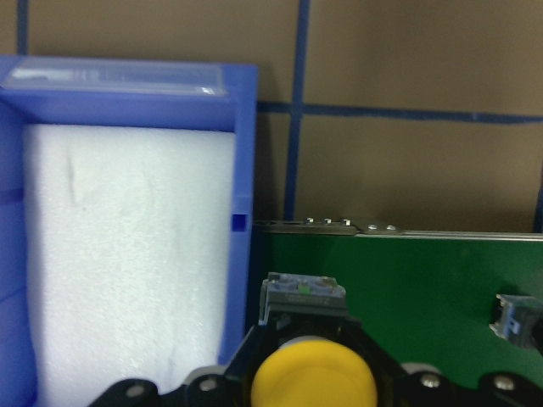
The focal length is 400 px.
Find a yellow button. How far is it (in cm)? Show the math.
Position in the image: (316, 373)
Edge pixels: (256, 373), (371, 373)
Apparent size = 371 - 256 = 115 px
Actual size ≈ 3.5 cm
Depth = focal length × actual size / apparent size = 400 × 3.5 / 115 = 12.2 cm
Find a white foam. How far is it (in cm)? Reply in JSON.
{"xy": [129, 203], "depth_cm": 35.0}
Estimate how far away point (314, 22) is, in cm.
36.3
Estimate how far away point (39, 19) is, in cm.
34.8
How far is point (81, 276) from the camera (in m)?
0.355
